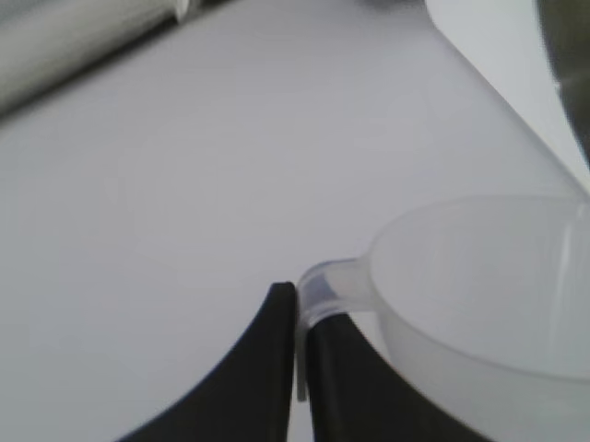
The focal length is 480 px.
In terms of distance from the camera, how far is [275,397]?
0.073m

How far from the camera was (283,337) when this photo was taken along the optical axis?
0.093 meters

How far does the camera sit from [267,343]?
0.295 feet

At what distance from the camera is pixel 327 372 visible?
0.267 ft

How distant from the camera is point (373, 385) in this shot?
0.251 feet

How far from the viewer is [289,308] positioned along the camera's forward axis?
106 mm

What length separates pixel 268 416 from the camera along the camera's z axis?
0.067 m

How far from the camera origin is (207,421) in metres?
0.065
